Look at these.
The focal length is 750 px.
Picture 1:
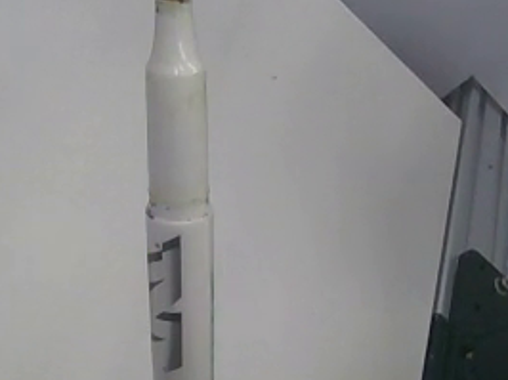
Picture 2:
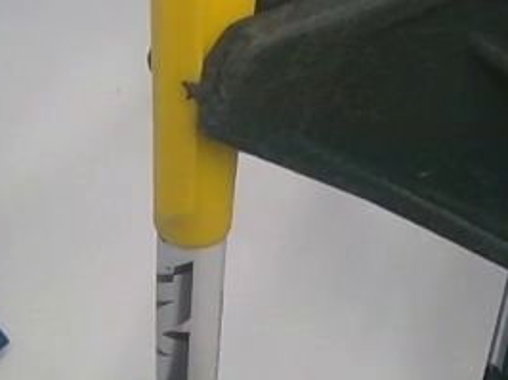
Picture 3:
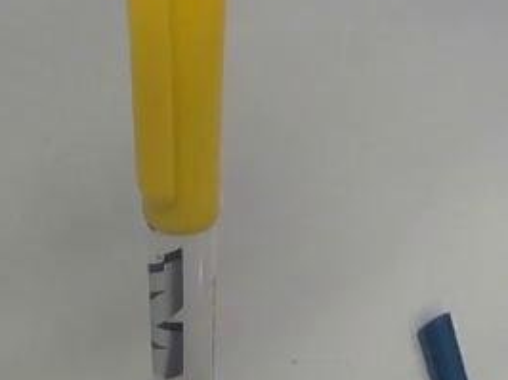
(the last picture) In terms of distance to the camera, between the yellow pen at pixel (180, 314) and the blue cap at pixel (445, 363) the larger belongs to the blue cap.
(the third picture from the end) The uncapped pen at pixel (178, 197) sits 10.4cm from the camera.
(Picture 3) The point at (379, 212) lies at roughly 31.5cm from the camera.
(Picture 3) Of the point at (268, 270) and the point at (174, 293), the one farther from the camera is the point at (268, 270).
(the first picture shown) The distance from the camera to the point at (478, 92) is 67.8cm.
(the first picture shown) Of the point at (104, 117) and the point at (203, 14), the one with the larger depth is the point at (203, 14).
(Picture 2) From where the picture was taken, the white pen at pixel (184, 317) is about 10.6cm away.
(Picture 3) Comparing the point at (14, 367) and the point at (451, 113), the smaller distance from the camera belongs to the point at (14, 367).
